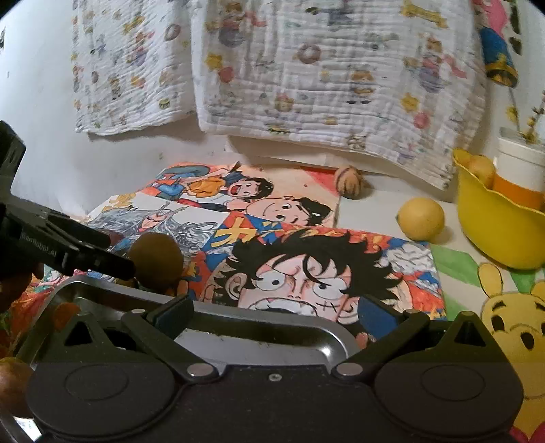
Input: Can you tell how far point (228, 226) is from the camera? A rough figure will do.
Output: approx. 33 cm
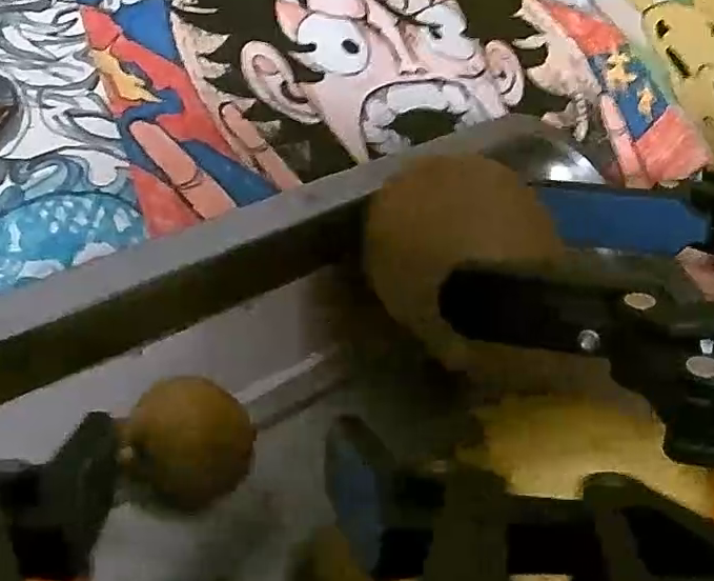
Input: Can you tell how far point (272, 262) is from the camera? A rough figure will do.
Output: approx. 21 cm
